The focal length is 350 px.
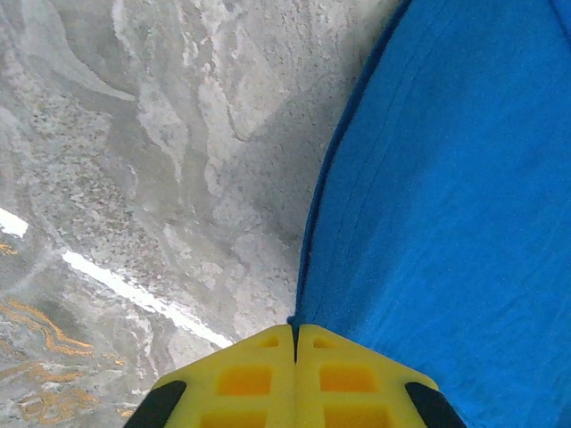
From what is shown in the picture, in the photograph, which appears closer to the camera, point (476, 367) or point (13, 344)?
point (13, 344)

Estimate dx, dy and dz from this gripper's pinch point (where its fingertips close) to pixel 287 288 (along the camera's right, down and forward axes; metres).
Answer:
(-0.002, -0.002, 0.064)

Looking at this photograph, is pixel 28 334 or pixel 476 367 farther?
pixel 476 367

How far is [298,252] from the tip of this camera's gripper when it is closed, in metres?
0.06

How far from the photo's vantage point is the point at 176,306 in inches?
5.40

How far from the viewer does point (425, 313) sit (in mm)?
196

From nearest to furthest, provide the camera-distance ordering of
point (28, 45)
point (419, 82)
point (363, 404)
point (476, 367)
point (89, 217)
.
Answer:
1. point (363, 404)
2. point (28, 45)
3. point (89, 217)
4. point (419, 82)
5. point (476, 367)

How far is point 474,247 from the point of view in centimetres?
19.2

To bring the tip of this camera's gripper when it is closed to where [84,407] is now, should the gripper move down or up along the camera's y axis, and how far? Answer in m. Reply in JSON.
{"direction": "down", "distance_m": 0.041}

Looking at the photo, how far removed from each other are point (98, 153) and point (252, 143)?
0.05 m

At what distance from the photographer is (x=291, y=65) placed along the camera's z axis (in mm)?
122

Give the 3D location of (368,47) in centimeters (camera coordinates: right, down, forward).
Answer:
(3.0, -6.3, 13.2)

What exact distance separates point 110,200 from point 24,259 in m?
0.03

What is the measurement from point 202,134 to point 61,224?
53 mm

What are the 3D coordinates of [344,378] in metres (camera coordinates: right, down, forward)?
(0.011, 0.034, 0.071)

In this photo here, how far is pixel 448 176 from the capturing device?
16.7cm

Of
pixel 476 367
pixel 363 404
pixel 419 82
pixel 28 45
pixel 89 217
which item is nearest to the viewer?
pixel 363 404

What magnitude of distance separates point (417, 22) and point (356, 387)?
5.24 inches

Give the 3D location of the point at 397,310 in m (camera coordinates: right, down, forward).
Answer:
(0.058, 0.051, 0.187)

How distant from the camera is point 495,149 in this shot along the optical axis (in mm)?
173

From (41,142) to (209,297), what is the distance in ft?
0.26

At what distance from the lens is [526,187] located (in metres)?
0.19

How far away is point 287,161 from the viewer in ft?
0.44

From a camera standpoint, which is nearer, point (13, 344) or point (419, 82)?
point (13, 344)

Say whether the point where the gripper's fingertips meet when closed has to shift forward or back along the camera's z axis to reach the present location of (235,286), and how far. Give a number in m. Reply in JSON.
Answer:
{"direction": "forward", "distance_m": 0.052}

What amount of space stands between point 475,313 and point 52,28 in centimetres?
24.2

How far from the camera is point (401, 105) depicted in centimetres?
14.5
